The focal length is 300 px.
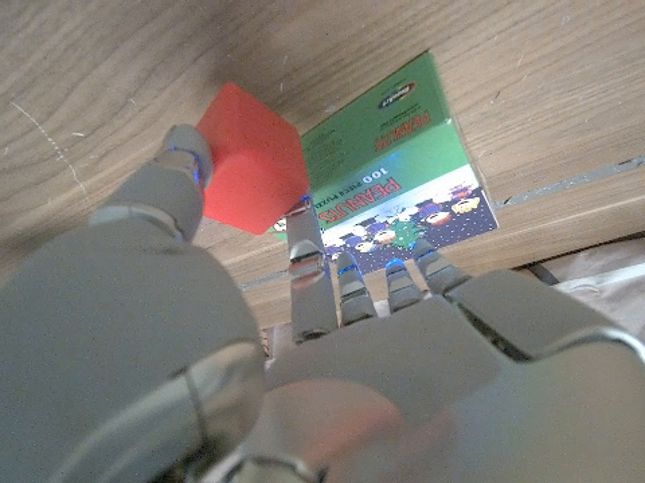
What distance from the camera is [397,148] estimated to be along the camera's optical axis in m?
0.170

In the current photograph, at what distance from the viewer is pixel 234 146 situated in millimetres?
129

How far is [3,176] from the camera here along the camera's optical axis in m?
0.254

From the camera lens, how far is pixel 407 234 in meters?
0.259

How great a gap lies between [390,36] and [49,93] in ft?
0.663

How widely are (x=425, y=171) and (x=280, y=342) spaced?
0.629m

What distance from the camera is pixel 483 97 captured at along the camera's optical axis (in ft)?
0.678

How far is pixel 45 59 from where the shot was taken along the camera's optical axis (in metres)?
0.179

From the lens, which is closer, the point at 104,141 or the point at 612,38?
the point at 612,38

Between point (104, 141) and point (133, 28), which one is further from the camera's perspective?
point (104, 141)

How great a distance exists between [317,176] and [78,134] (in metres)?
0.164

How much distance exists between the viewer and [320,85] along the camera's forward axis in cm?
19.5

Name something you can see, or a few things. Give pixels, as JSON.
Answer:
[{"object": "red cube", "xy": [249, 158]}]

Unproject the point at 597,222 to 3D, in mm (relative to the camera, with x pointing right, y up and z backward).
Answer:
(381, 25, -383)

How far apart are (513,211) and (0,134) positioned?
18.16 inches

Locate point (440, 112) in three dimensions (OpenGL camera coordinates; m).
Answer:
(0.064, 0.064, -0.158)

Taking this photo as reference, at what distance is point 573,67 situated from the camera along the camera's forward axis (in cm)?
18.9
